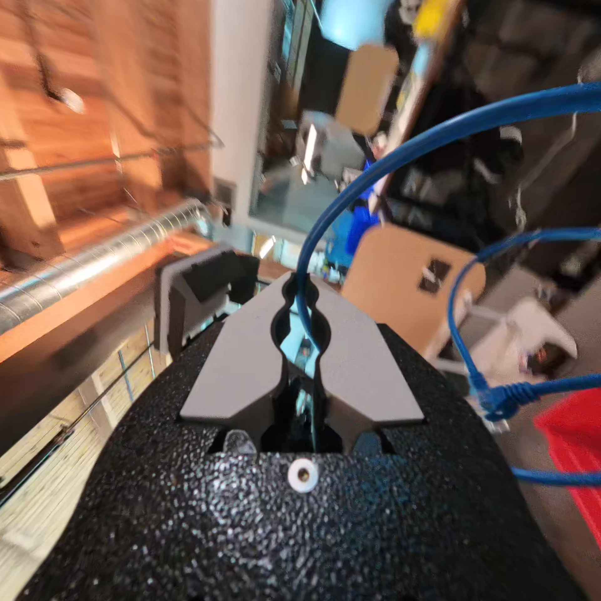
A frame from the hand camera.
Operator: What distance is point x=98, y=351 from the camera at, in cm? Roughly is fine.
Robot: around 209 cm
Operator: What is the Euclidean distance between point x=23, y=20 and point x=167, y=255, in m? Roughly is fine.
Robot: around 1.98 m
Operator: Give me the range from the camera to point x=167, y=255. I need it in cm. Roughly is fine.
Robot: around 315 cm
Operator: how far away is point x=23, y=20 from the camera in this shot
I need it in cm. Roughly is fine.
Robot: around 166 cm
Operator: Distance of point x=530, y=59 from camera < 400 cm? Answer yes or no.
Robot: yes
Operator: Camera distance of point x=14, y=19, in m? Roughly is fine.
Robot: around 1.62 m
